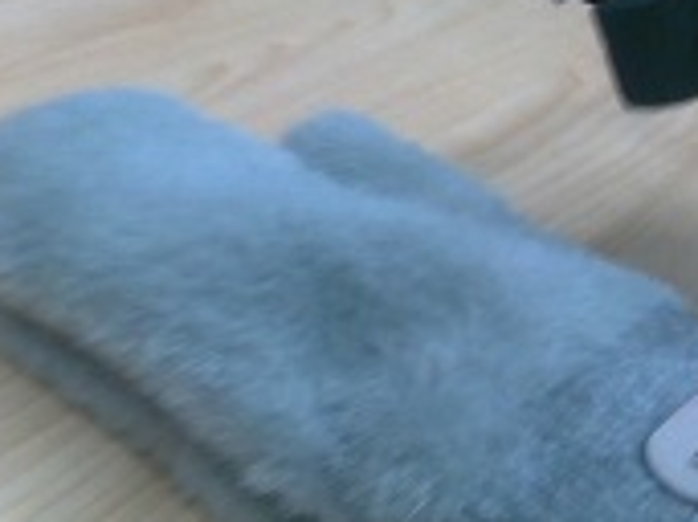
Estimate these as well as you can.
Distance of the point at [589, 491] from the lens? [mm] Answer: 160 mm
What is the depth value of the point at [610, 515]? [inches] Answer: 6.1 in
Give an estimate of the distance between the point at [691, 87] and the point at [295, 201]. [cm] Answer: 8.7 cm
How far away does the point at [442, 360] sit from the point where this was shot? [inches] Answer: 7.2 in
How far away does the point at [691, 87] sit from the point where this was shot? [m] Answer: 0.174 m
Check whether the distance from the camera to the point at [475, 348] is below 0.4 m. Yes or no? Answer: yes
